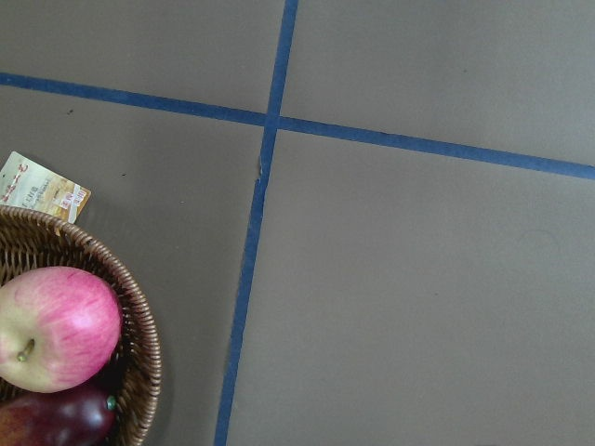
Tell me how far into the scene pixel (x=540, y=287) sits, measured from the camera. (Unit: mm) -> It's roughly 336mm from the lens.
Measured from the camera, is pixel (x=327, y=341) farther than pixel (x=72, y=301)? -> yes
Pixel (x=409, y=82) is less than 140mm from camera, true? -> no
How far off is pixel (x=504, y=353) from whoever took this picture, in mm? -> 340mm.
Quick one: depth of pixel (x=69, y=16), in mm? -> Approximately 337mm.
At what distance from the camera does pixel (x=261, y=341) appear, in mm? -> Approximately 346mm.
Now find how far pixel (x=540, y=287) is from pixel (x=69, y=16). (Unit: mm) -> Estimated: 427mm.
